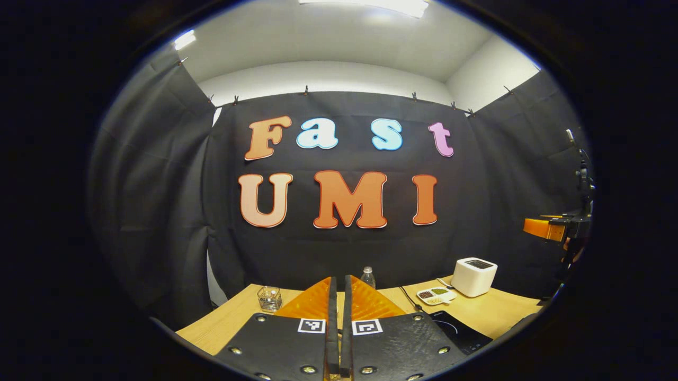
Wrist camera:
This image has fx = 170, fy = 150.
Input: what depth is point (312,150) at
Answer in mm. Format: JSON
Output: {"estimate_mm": 804}
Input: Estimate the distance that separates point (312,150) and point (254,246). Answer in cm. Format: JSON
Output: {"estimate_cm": 64.7}
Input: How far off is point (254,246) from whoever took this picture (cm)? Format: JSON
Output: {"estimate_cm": 75.6}
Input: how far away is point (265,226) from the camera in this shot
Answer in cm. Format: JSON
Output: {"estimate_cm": 76.6}
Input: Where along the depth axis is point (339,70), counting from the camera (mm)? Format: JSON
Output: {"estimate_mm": 1115}
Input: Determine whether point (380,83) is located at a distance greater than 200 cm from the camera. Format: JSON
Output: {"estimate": false}
